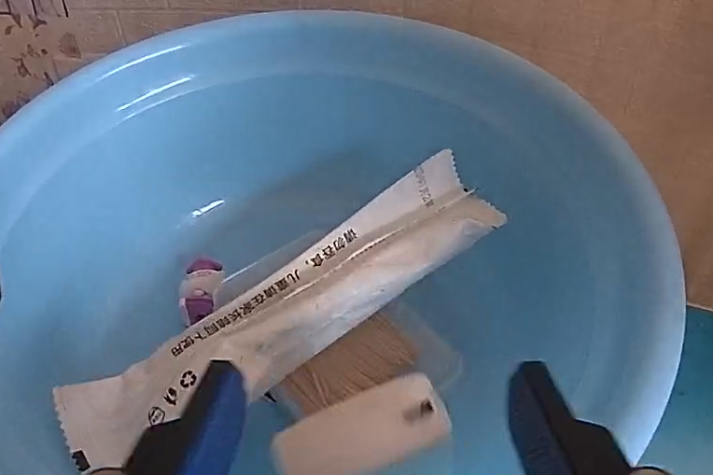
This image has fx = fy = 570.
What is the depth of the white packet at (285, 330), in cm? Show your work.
Real size ≈ 3.2 cm
Opposite edges: (257, 284), (304, 361)
Size in pixels = √((304 - 257)² + (361 - 284)²) = 90 px
Distance = focal length × real size / size in pixels = 570 × 3.2 / 90 = 20.3 cm
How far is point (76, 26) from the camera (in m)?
0.761
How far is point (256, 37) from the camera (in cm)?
25.7
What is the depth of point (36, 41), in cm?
80.4
